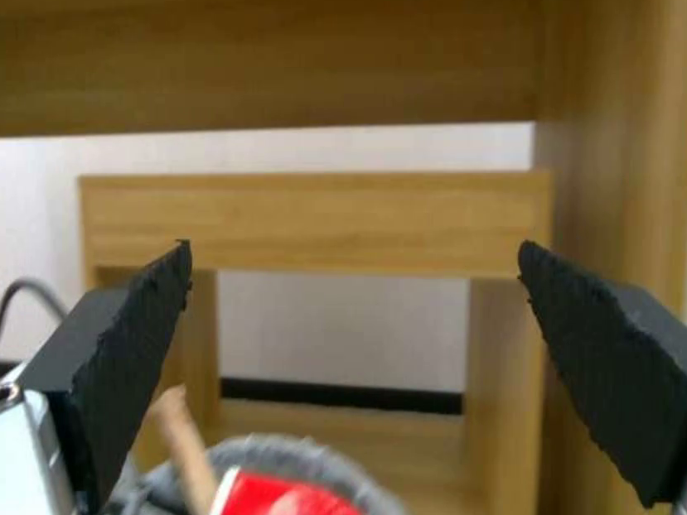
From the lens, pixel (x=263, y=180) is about 49 centimeters away.
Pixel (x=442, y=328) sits 114 centimeters from the camera.
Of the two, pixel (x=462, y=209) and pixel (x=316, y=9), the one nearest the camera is pixel (x=462, y=209).
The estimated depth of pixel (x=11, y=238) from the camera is 114 centimeters.
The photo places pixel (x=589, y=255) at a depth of 54 centimeters.
